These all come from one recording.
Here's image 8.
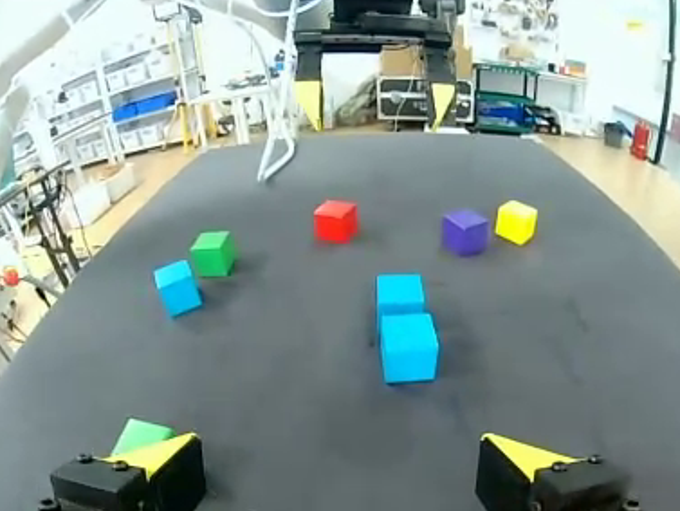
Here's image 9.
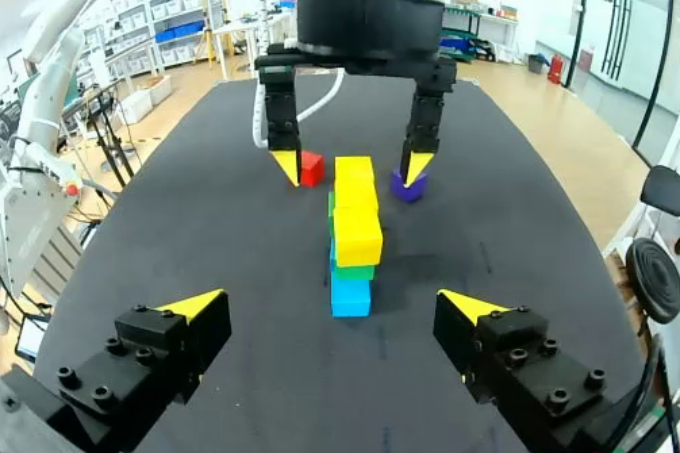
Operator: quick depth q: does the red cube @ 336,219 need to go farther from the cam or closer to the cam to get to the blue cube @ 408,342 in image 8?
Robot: closer
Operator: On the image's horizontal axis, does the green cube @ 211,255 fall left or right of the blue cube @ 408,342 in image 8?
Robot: left
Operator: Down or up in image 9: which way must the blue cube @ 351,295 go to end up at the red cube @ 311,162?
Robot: up
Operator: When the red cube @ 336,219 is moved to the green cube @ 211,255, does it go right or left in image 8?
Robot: left
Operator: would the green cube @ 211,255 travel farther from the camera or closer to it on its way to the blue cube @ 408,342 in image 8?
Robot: closer
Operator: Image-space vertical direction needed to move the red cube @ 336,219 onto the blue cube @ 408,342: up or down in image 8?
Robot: down
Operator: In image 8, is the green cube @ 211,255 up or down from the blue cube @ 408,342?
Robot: up
